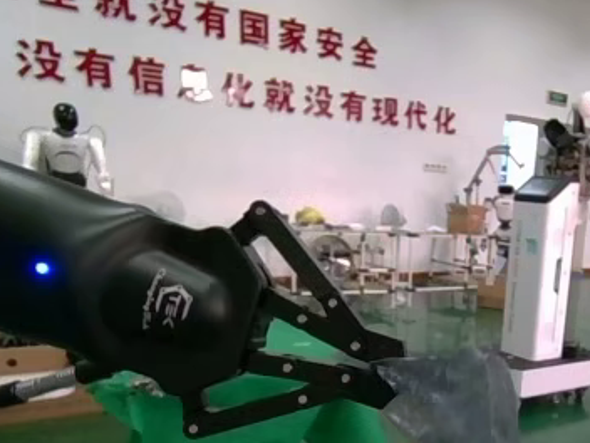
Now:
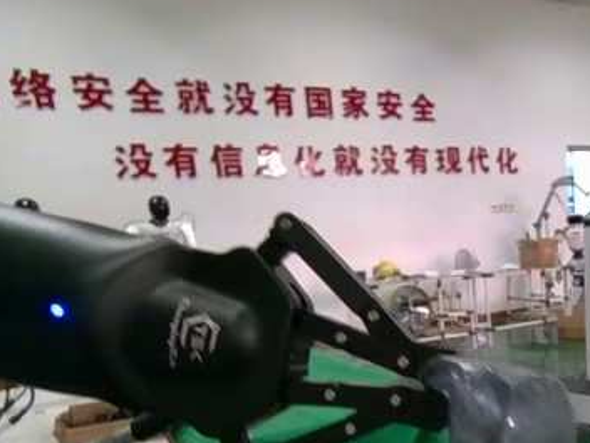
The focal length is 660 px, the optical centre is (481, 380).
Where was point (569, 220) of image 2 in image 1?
[499, 190]
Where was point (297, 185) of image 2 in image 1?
[223, 114]
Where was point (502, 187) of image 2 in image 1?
[436, 146]
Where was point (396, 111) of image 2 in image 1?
[336, 51]
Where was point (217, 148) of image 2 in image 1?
[136, 60]
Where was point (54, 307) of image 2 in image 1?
[38, 265]
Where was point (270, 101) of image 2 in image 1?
[201, 19]
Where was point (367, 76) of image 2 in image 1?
[310, 10]
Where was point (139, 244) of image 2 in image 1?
[122, 212]
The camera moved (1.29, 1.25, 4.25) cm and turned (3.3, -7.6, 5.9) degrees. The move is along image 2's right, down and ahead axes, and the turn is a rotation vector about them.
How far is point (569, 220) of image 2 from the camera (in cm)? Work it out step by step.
Same point in image 1: (499, 190)
Lens distortion: small
Corrected for the turn = (499, 190) rotated by (-3.3, 7.6, -5.9) degrees = (569, 223)
Shift in y = 223 − 220 = 3 px, too small to triangulate
Estimated depth ≈ 620.0 cm
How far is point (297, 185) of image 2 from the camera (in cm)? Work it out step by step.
Same point in image 1: (223, 114)
Lens distortion: small
Corrected for the turn = (223, 114) rotated by (-3.3, 7.6, -5.9) degrees = (301, 189)
Shift in x = 301 − 297 = 4 px, too small to triangulate
Estimated depth ≈ 540.7 cm
